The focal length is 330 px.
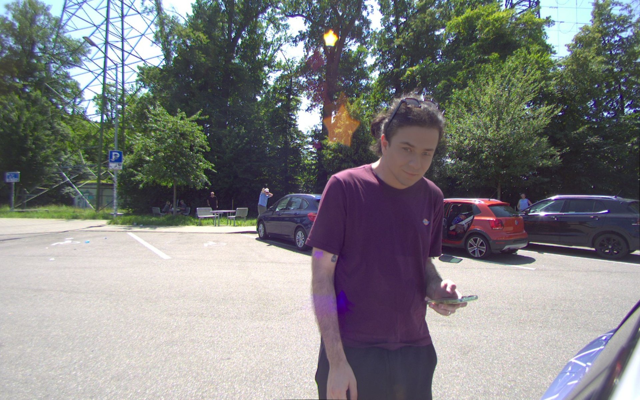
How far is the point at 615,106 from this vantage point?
75.5 feet

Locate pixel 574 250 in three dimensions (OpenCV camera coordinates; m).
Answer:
(7.35, 1.49, 9.39)

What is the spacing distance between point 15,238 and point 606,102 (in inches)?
1266

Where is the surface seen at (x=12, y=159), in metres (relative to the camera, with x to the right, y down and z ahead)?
(-24.06, -2.78, 26.28)

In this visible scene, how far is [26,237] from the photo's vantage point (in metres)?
11.7

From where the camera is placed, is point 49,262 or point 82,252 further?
point 82,252

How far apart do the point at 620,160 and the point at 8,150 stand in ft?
144

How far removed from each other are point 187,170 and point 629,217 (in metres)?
17.8

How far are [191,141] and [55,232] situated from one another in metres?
7.93

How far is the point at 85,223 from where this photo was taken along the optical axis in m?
16.8

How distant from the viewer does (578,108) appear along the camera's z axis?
21.1m

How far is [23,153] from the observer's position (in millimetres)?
27374

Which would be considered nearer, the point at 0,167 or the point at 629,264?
the point at 629,264

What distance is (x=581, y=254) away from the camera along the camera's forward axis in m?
8.96

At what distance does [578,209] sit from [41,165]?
3529 centimetres

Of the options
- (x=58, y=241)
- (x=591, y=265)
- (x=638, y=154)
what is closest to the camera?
(x=591, y=265)

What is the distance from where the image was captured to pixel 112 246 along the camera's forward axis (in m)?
9.73

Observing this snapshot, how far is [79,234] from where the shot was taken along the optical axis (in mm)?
12557

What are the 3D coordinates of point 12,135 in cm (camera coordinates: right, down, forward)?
(-2406, -465, 2629)

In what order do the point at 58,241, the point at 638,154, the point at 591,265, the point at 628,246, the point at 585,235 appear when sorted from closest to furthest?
the point at 591,265 < the point at 628,246 < the point at 585,235 < the point at 58,241 < the point at 638,154

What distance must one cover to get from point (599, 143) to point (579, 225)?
48.2 feet

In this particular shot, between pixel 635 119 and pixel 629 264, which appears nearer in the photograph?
pixel 629 264

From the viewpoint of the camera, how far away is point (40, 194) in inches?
1546
